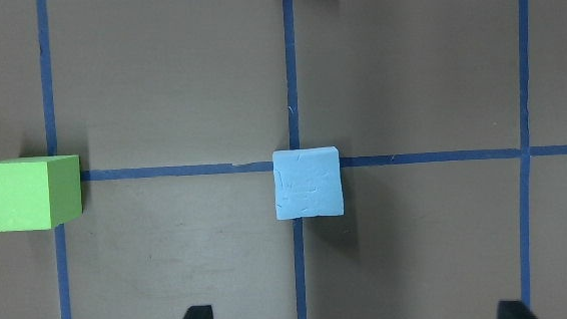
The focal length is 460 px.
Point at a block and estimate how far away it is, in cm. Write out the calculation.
Pixel: (36, 190)
Opposite edges: (34, 157), (38, 228)
Span in pixels = √((38 - 34)² + (228 - 157)²) = 71 px
True span ≈ 6.3 cm
Depth = focal length × true span / span in pixels = 460 × 6.3 / 71 = 40.8 cm
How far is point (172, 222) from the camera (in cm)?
47.3
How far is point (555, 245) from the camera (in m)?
0.494
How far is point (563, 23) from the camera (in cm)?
48.1
